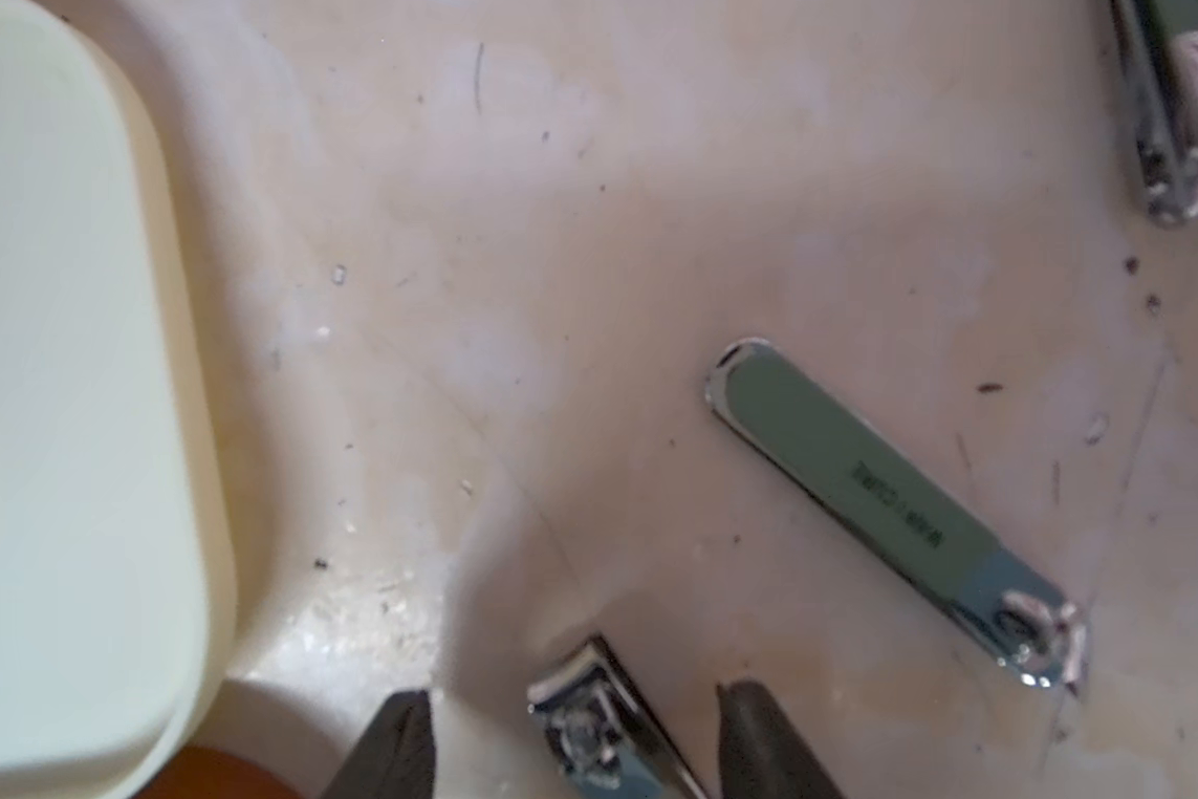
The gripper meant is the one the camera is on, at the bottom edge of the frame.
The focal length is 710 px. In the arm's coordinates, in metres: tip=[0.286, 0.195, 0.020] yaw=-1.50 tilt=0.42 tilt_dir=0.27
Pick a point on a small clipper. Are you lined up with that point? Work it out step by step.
Small clipper: pixel (774, 405)
Going straight down, the gripper lands at: (571, 712)
Offset right in the image ≈ 0.027 m
Offset up in the image ≈ 0.044 m
Image right, in the arm's axes = (cos(yaw), sin(yaw)) = (cos(-1.50), sin(-1.50)) = (0.071, -0.997)
Image up, in the arm's axes = (-sin(yaw), cos(yaw)) = (0.997, 0.071)
Move = offset right × image right + offset up × image up = 0.027 × (0.071, -0.997) + 0.044 × (0.997, 0.071) = (0.046, -0.024) m
Target = tip + move = (0.286, 0.195) + (0.046, -0.024) = (0.332, 0.171) m
Distance to move = √(0.046² + (-0.024)²) = 0.052 m
Lined up (within 0.02 m)? 0.052 ≥ 0.02, so no
